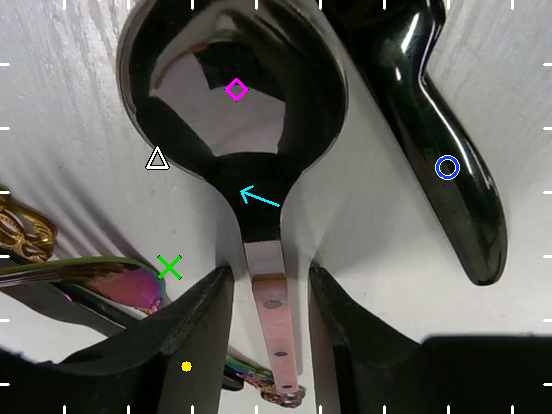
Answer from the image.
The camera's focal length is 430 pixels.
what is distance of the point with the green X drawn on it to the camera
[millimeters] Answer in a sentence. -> The point with the green X drawn on it sits 143 millimeters from the camera.
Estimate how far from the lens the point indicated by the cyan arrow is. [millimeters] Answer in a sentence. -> The point indicated by the cyan arrow has a depth from the camera of 109 millimeters.
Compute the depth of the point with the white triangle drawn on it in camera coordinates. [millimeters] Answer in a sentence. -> From the lens, the point with the white triangle drawn on it is about 107 millimeters away.
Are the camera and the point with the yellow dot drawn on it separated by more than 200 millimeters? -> no
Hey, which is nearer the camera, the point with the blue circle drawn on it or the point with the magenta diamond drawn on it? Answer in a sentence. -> Looking at the point with the blue circle drawn on it and the point with the magenta diamond drawn on it, the camera sits closer to the point with the magenta diamond drawn on it.
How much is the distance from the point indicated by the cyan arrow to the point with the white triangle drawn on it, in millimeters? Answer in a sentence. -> A straight line from the point indicated by the cyan arrow to the point with the white triangle drawn on it would be 22 millimeters long.
